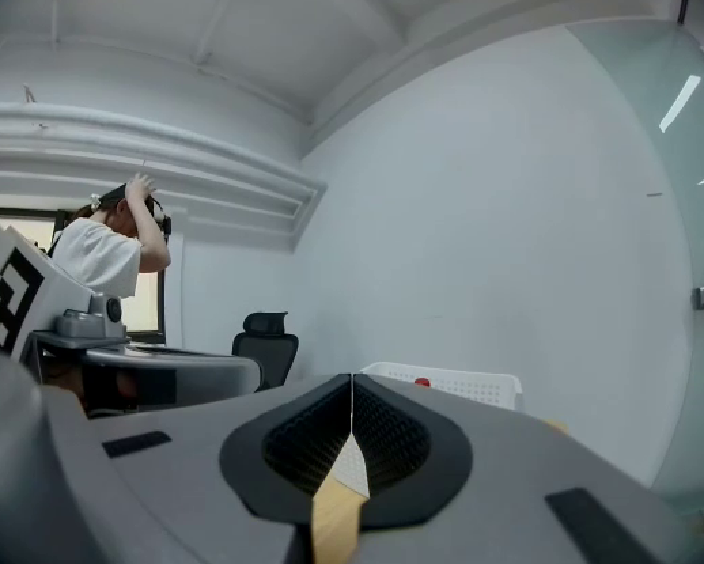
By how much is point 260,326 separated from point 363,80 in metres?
2.345

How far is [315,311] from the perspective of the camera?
1.609 m

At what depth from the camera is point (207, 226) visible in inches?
52.94

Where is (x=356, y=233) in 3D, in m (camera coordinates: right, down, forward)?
(0.031, -0.324, 1.339)

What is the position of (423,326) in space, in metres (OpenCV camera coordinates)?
(0.366, 0.233, 1.018)

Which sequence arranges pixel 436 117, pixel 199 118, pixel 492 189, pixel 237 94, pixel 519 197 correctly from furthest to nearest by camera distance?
pixel 237 94 > pixel 199 118 > pixel 436 117 > pixel 492 189 > pixel 519 197

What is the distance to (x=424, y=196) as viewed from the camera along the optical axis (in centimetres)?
101.2

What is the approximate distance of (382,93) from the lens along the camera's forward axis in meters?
1.357

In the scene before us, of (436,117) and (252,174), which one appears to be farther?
(252,174)

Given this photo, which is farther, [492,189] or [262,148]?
[262,148]

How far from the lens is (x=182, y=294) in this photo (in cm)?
120.7

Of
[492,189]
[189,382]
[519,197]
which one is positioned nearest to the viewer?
[189,382]

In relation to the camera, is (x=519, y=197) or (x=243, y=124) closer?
(x=519, y=197)

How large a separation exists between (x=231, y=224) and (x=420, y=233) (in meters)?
1.414

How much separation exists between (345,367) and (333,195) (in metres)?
1.278

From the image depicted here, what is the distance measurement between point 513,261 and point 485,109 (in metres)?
0.802

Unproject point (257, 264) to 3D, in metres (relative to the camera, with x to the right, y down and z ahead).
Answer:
(-0.786, -0.142, 1.625)

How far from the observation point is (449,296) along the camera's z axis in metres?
0.931

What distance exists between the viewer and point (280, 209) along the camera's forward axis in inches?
70.27

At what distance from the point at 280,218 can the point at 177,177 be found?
91.8 centimetres

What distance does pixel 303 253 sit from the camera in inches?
68.95

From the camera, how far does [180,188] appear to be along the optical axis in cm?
118.7

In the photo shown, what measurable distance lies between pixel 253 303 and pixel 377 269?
1.043 m
